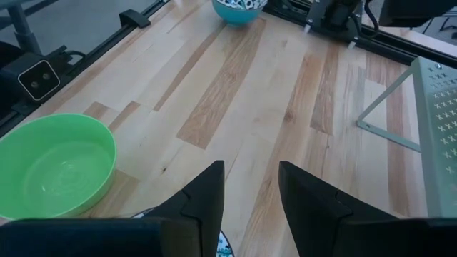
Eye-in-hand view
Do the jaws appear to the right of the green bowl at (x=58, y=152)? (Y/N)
Y.
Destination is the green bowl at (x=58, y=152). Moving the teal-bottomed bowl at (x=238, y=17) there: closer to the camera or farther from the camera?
Closer.
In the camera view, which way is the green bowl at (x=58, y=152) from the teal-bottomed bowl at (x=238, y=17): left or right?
Left.
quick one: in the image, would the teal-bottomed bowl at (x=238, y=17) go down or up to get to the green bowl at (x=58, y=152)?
Down.
